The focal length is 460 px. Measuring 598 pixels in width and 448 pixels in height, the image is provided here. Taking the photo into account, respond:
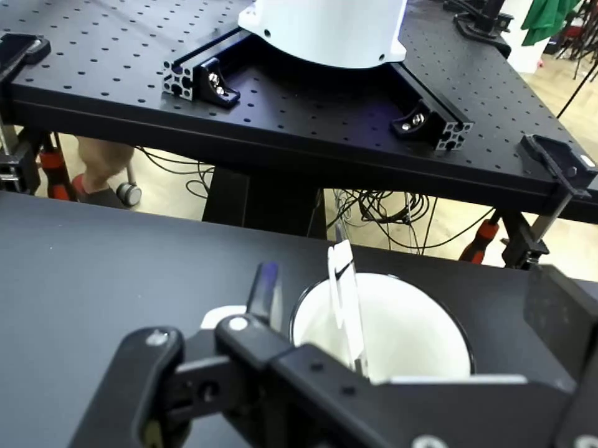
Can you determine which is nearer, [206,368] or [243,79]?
[206,368]

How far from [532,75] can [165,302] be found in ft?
12.074

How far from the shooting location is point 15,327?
0.966 ft

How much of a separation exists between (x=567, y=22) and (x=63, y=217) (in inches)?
171.97

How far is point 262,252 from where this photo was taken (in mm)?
381

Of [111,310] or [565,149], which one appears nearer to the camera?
[111,310]

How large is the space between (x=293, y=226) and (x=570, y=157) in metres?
0.296

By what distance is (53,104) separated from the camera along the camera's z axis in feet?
1.288

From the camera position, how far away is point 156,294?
0.331 metres

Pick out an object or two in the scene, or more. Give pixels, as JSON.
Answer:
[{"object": "pen", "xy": [349, 305]}]

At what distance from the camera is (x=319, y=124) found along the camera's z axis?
16.82 inches

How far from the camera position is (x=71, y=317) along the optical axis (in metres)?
0.306

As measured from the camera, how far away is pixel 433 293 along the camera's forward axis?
37.8cm

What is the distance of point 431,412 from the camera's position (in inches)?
3.13

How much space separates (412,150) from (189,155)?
0.675 feet

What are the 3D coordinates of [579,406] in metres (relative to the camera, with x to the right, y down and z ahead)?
(0.047, 0.031, 0.075)

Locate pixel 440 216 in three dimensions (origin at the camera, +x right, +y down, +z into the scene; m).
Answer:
(0.496, -0.025, 1.581)

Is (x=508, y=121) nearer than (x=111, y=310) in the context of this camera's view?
No
